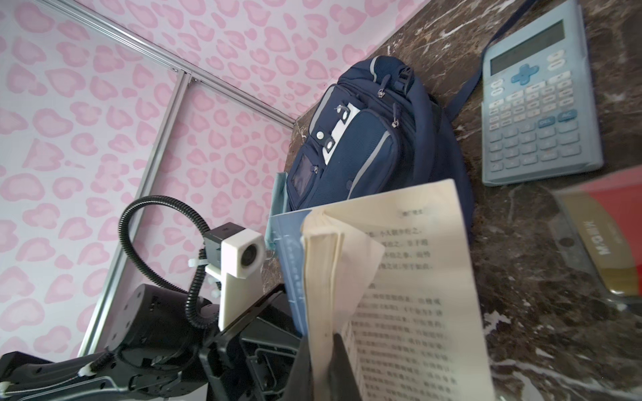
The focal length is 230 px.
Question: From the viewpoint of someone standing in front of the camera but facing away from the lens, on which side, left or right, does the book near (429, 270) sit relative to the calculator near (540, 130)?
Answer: left

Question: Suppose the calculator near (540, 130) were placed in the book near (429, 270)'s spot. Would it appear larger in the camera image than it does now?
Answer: yes

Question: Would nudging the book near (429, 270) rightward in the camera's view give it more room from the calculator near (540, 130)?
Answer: no

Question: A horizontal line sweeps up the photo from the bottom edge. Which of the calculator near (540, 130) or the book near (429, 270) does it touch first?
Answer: the book

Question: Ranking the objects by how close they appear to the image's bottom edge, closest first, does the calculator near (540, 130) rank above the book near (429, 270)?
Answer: no

